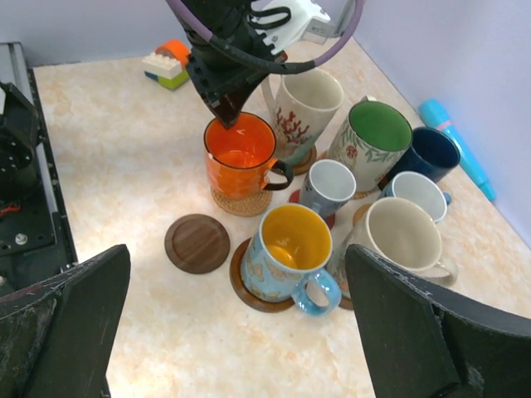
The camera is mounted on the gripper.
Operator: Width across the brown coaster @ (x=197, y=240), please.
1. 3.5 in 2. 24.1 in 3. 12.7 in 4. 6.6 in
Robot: 1. 3.5 in
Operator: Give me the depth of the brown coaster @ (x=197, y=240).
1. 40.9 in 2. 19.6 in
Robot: 2. 19.6 in
